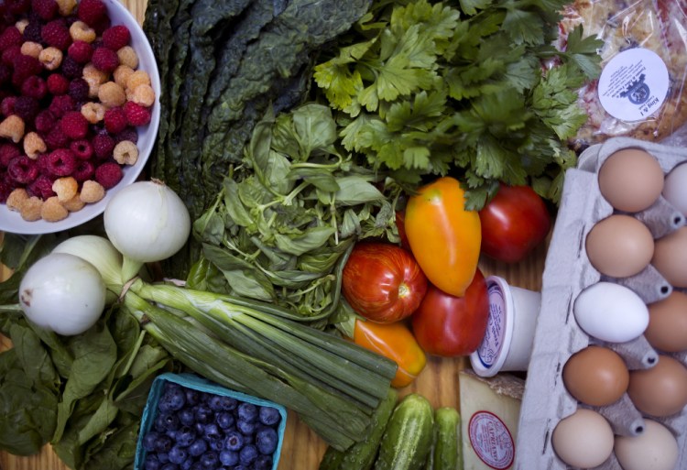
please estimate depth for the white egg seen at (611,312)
60.5 cm, roughly.
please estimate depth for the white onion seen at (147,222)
65.4 cm, roughly.
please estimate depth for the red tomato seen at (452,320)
69.1 cm, roughly.
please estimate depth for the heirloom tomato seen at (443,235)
66.0 cm, roughly.
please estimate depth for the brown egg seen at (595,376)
60.6 cm, roughly.
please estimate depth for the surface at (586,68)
66.7 cm, roughly.
